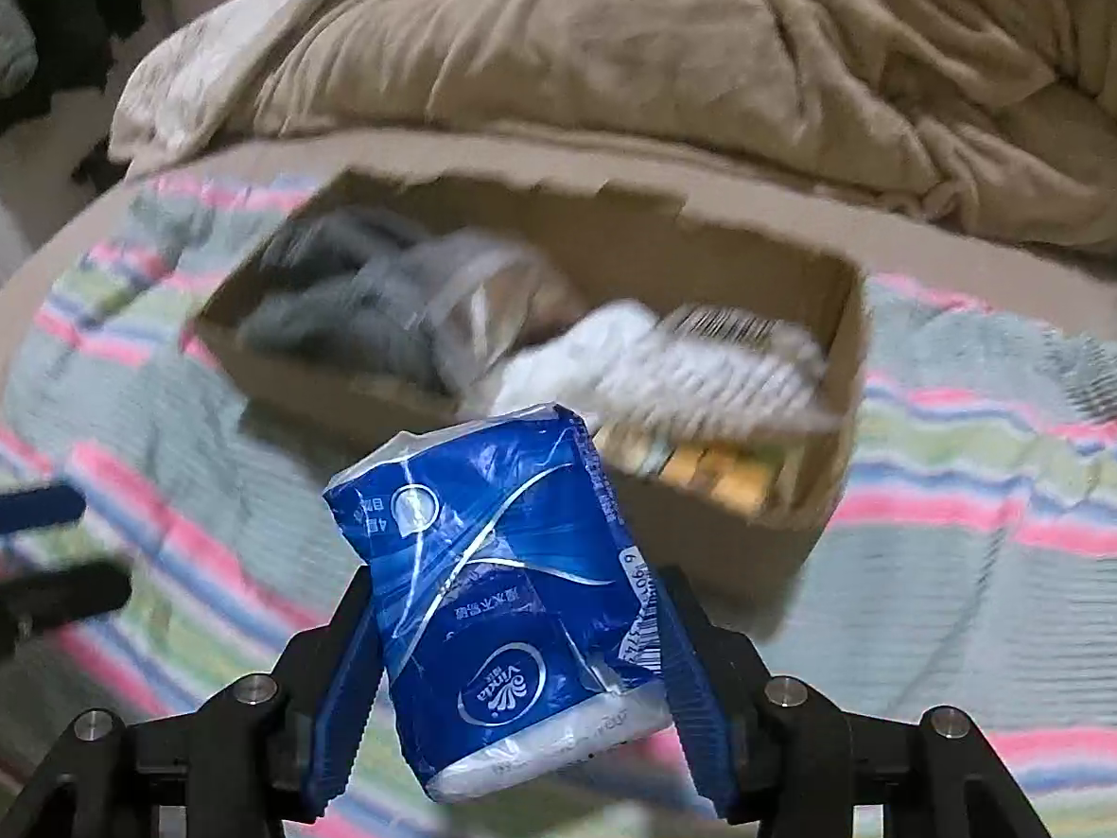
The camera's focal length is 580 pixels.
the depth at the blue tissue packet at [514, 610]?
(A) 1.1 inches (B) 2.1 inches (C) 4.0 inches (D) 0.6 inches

(C) 4.0 inches

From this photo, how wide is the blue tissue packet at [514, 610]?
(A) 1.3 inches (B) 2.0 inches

(B) 2.0 inches

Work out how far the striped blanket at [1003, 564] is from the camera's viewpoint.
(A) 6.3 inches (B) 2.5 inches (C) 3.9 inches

(A) 6.3 inches

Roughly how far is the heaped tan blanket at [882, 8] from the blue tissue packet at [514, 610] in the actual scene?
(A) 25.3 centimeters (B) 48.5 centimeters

(B) 48.5 centimeters

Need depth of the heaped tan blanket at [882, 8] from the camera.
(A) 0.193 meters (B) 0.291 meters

(B) 0.291 meters

